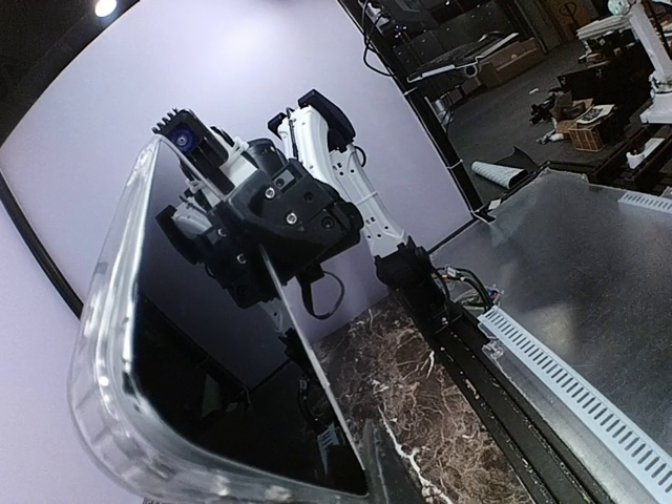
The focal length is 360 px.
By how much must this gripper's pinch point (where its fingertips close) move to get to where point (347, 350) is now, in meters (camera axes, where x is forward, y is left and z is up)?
(0.625, -0.038, -0.144)

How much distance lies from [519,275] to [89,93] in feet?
3.363

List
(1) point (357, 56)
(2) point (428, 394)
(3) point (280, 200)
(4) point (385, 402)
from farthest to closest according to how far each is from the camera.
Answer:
(1) point (357, 56), (4) point (385, 402), (2) point (428, 394), (3) point (280, 200)

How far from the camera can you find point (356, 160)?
571mm

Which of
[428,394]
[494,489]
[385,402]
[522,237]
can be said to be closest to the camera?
[494,489]

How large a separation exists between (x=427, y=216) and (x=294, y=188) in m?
0.671

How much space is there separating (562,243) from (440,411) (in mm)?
374

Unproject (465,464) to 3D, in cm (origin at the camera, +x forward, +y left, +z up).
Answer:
(34.2, -15.8, -24.1)

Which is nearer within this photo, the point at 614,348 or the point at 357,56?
the point at 614,348

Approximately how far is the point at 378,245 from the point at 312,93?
264mm

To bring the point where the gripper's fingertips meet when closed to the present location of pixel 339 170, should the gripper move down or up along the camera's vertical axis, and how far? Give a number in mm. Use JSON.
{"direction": "up", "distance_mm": 185}

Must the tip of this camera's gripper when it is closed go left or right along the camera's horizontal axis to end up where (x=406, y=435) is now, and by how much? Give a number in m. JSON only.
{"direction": "right", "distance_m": 0.105}

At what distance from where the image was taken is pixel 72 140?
0.723 m

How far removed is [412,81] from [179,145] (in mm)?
661

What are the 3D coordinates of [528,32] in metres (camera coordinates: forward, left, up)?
(5.054, -3.709, 4.071)

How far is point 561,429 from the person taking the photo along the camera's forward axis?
29.7 cm

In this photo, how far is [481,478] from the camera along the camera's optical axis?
314 millimetres

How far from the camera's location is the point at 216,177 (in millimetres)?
244

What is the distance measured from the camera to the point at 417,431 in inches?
16.97

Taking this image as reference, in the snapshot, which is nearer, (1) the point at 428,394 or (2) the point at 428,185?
(1) the point at 428,394

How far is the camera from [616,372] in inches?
11.77

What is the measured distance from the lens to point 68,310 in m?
0.801

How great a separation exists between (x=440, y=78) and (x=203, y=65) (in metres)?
0.543

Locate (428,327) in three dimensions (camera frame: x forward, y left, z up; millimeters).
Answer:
(604, -177, -129)

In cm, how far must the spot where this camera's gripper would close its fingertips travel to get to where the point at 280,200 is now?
16.1

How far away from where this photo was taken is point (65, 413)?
0.604 meters

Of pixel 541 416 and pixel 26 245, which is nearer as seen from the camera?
pixel 541 416
